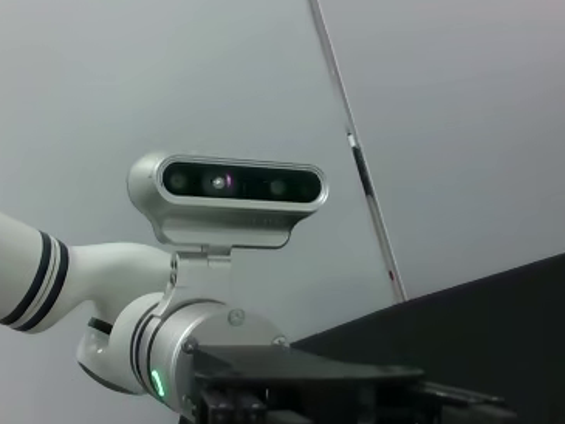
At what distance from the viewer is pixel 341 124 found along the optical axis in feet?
2.548

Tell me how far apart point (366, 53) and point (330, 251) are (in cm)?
16.8

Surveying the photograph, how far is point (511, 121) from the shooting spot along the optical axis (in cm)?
78.6

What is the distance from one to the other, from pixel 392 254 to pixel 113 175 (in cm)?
24.5

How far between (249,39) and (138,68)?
0.093 m

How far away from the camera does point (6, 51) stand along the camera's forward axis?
744 millimetres

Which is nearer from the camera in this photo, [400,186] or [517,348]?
[517,348]

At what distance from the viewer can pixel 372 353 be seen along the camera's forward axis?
0.740 metres

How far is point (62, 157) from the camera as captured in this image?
2.526 feet

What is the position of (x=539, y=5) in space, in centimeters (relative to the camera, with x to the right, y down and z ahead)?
(20.4, -16.5, 77.1)

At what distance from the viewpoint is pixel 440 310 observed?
0.776 metres

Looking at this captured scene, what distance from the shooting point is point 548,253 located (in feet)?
2.670

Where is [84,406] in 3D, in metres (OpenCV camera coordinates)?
(-0.181, 0.178, 0.845)

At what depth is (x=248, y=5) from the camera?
750 millimetres

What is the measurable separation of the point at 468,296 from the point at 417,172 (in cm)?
11.1

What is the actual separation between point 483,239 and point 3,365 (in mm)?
438

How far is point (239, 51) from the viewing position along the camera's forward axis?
75.7 centimetres

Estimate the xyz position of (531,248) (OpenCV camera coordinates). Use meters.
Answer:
(0.211, 0.031, 0.812)

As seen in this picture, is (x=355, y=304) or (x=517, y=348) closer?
(x=517, y=348)

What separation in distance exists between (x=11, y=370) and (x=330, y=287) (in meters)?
0.298
